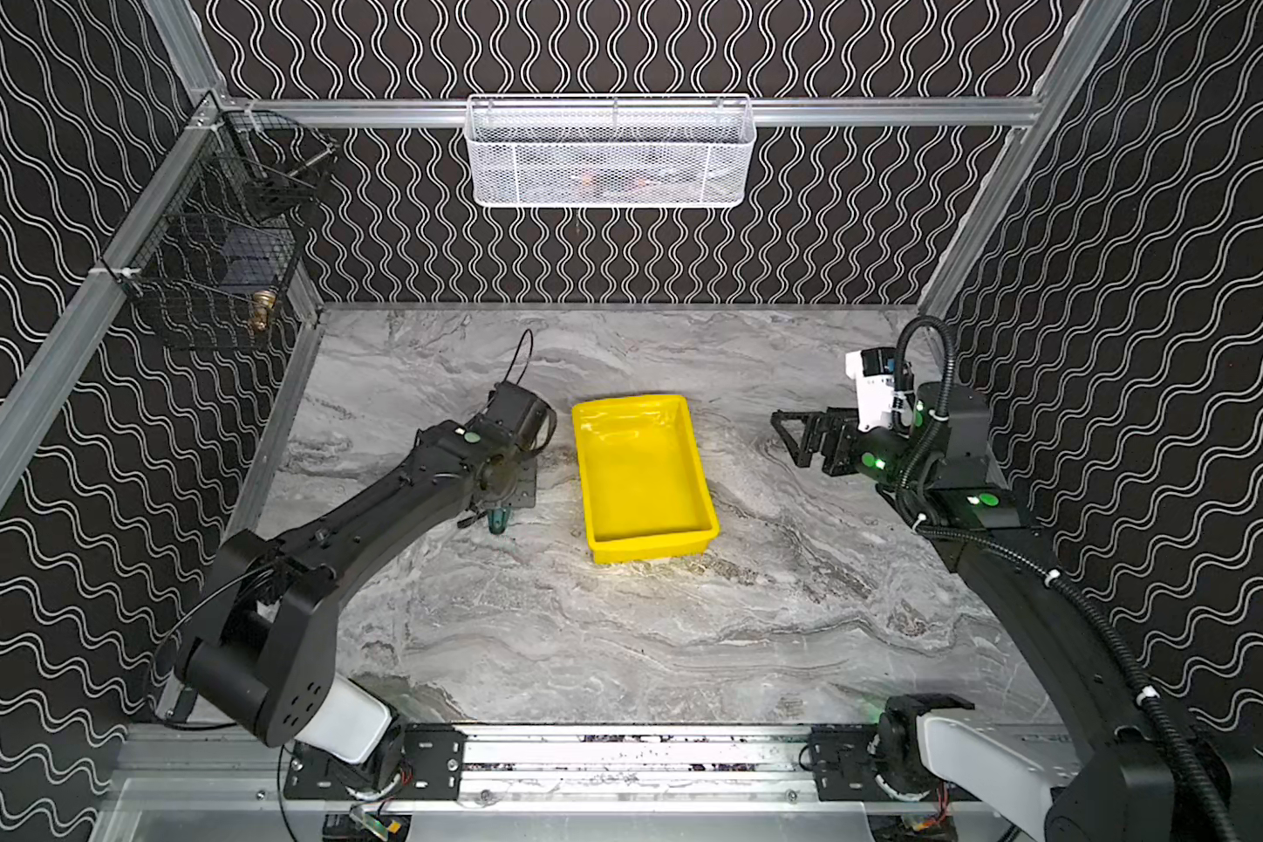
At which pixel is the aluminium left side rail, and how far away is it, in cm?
(64, 390), 63.7 cm
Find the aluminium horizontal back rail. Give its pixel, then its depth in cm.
(232, 112), 92.6 cm
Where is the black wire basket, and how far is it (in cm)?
(222, 248), 93.0 cm
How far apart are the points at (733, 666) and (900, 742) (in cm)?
21.1
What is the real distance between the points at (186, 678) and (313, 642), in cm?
10.2
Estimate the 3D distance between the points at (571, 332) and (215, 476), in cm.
61.8
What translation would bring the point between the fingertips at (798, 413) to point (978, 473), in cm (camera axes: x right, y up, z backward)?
10.7, -4.6, 19.6
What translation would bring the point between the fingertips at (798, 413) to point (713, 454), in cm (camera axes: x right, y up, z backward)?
-6.5, -7.7, -21.7
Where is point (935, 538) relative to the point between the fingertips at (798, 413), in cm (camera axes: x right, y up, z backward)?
5.0, -10.1, 22.6
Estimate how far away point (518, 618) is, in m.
0.871
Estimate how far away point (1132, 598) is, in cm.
78.3
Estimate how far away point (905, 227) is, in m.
1.133
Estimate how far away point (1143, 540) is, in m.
0.766
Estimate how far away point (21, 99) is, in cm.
62.5
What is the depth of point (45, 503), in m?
0.657
